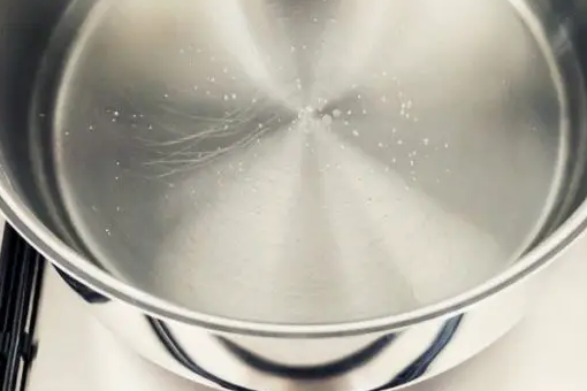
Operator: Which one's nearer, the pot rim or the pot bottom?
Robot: the pot rim
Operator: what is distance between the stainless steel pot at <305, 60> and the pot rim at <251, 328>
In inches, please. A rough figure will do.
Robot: about 7 inches
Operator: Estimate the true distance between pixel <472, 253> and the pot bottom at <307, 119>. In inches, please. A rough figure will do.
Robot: about 3 inches
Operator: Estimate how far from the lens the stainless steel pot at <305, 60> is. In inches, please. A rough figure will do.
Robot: about 24 inches
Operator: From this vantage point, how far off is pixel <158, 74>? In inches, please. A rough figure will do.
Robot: about 24 inches
